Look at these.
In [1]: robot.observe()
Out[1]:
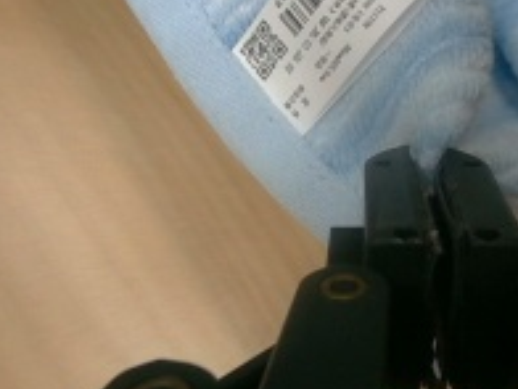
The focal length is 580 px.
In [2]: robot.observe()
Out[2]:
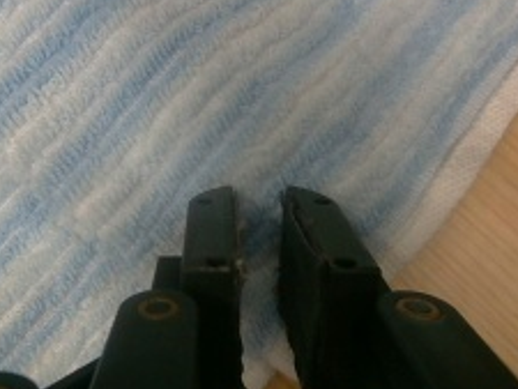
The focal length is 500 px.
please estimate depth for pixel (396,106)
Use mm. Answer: ~124 millimeters
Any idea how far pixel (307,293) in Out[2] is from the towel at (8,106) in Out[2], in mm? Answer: ~83 millimeters
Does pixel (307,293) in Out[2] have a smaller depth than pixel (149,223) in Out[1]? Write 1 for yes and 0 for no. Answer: 1
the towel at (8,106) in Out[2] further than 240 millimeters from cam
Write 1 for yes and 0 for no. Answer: 0
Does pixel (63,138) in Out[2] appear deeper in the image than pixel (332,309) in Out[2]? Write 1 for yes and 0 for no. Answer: 1
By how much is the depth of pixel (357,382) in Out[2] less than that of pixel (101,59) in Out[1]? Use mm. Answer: 152 millimeters
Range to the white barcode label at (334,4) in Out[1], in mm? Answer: ~113 millimeters
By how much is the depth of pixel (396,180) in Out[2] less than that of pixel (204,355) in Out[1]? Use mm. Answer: 86 millimeters
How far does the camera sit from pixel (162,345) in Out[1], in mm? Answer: ~210 millimeters
